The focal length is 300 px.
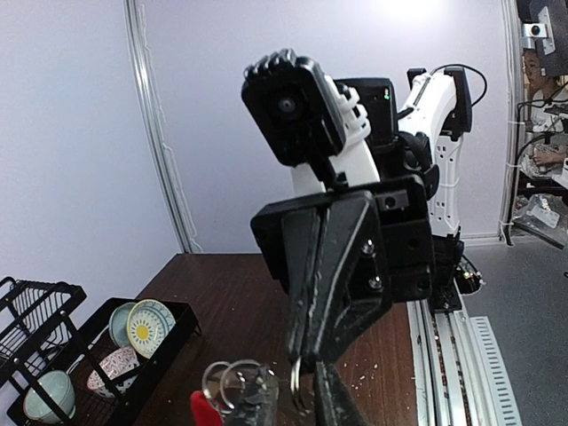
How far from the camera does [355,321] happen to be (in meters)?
0.126

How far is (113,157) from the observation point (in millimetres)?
698

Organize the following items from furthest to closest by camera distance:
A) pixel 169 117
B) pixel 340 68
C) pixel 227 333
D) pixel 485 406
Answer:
pixel 169 117
pixel 340 68
pixel 227 333
pixel 485 406

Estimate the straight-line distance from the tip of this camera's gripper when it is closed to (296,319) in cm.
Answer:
2.1

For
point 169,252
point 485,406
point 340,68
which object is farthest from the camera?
point 169,252

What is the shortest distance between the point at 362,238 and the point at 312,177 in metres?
0.052

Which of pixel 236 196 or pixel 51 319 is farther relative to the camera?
pixel 236 196

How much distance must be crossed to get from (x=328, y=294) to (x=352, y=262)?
0.80 inches

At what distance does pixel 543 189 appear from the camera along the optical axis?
0.945m

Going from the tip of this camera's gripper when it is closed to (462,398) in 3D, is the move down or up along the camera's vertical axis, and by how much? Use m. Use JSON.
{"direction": "down", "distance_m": 0.221}

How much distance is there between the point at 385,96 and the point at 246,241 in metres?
0.800

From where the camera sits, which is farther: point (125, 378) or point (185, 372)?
point (185, 372)

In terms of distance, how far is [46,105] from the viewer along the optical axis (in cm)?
48.1

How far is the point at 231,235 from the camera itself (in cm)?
95.8

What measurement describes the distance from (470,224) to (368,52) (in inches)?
21.28

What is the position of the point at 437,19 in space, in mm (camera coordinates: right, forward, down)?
(347, 545, -482)

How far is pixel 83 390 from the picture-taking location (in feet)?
1.424

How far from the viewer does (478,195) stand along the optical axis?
71.0cm

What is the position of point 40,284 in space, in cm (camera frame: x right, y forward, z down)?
(-44.7, 39.1, 11.1)

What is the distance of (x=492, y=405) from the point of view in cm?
32.5

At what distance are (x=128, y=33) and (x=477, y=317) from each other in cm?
117.7

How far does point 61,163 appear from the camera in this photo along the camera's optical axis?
0.538 meters

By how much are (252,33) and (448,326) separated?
816 mm

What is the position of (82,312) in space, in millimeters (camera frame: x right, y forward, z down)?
(-502, 571, 218)

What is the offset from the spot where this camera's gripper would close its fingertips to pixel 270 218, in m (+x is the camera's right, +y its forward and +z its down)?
(-0.013, 0.068, -0.054)

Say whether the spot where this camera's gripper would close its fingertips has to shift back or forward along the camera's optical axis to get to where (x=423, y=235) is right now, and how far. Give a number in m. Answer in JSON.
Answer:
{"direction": "forward", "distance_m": 0.055}

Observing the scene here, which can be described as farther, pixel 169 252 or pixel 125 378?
pixel 169 252
